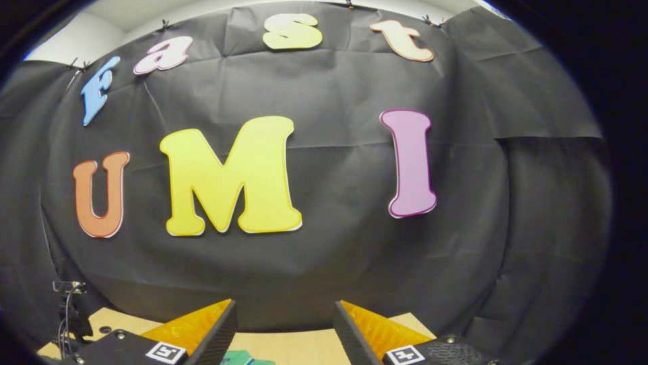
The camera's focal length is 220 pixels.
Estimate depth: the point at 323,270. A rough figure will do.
0.47 meters, roughly.

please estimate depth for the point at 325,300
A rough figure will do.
I'd say 0.47 meters.

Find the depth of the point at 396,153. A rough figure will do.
It's roughly 0.52 meters from the lens.

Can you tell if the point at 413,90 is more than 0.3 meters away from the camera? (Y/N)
Y

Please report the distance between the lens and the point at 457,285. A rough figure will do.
Approximately 0.53 meters.

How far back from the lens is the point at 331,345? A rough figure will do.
Close to 0.40 meters.

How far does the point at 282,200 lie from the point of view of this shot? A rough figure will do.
0.48 meters.

